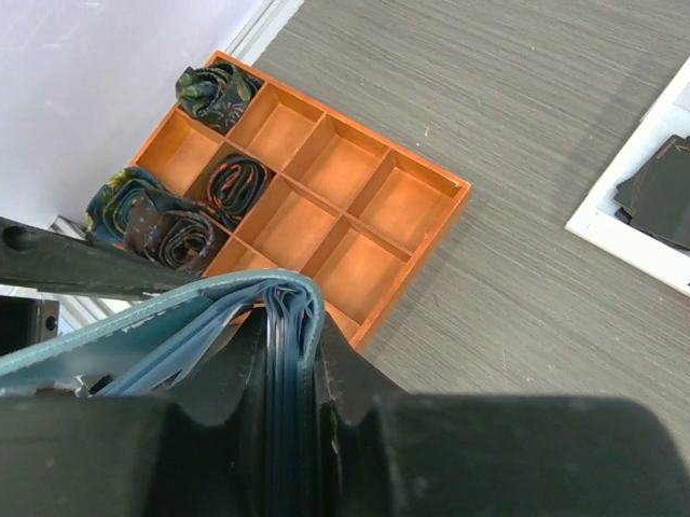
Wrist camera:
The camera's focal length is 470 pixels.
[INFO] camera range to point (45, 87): 48.2 cm
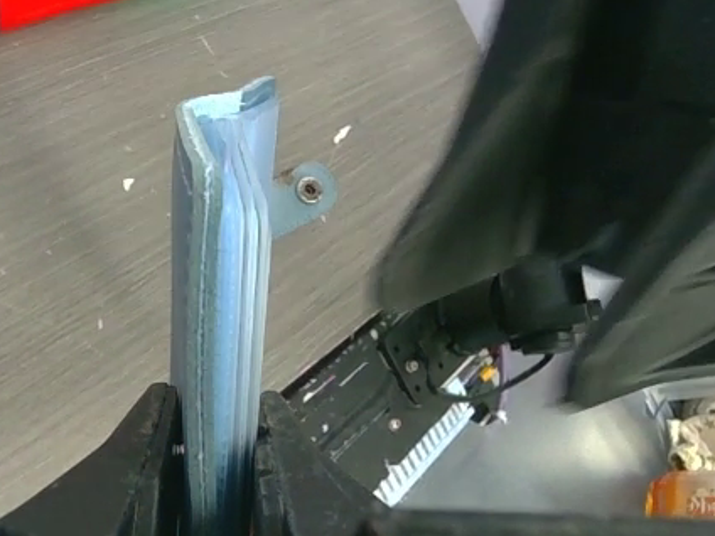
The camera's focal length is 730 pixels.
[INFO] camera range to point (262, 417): 12.1 cm
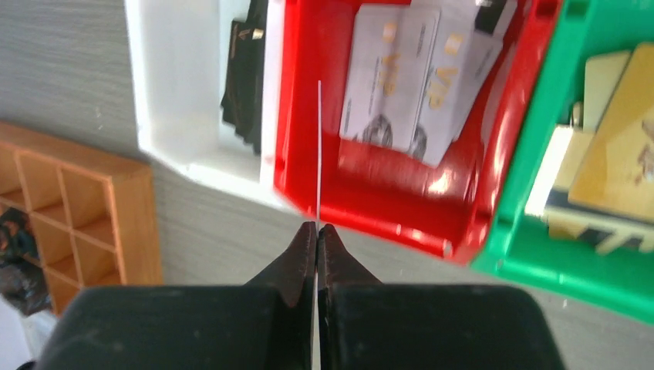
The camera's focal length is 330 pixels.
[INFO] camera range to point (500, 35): 19.1 cm
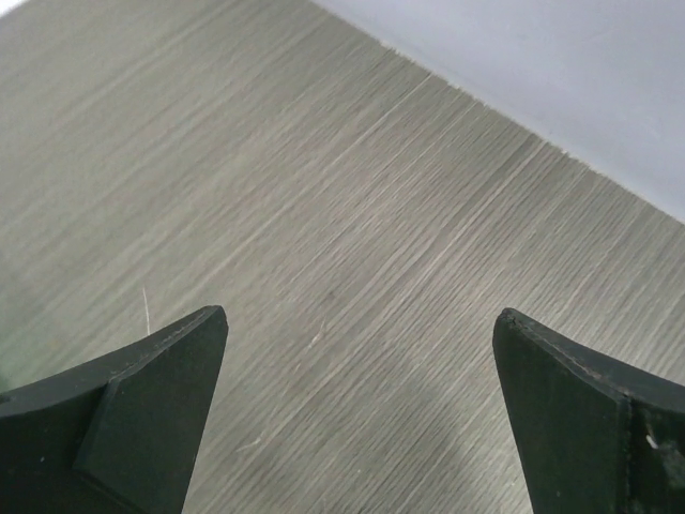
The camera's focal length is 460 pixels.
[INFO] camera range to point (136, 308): 26.2 cm
